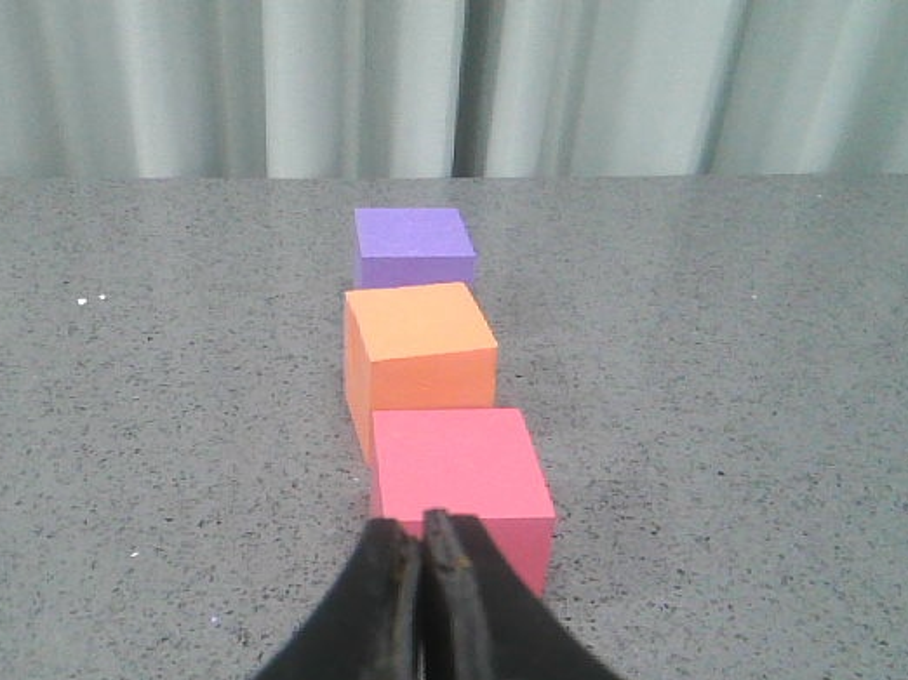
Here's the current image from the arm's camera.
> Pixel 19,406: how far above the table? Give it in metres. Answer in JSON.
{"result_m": 0.000}
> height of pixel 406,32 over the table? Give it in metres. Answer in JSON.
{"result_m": 0.108}
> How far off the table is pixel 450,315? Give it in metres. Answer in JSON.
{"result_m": 0.062}
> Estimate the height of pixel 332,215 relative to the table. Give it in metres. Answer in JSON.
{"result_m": 0.000}
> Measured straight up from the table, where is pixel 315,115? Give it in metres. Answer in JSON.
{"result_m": 0.047}
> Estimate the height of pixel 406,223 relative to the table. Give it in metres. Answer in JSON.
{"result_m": 0.060}
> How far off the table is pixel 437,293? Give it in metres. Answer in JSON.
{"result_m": 0.062}
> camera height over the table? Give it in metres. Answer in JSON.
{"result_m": 0.272}
